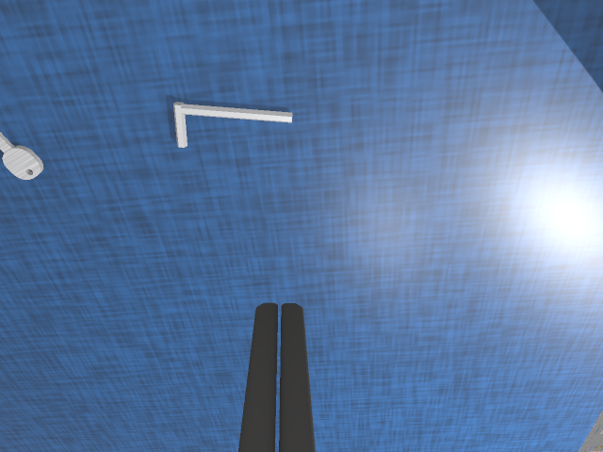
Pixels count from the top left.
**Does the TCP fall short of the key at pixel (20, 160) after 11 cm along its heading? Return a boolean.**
True

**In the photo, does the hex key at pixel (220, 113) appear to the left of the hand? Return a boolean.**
True

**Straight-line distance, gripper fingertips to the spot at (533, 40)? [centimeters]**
Around 19 cm.

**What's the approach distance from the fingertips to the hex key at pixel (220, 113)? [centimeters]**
Around 14 cm.

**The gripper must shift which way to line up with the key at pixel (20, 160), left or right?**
Left.

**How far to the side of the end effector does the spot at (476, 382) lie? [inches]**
Right 7 in.

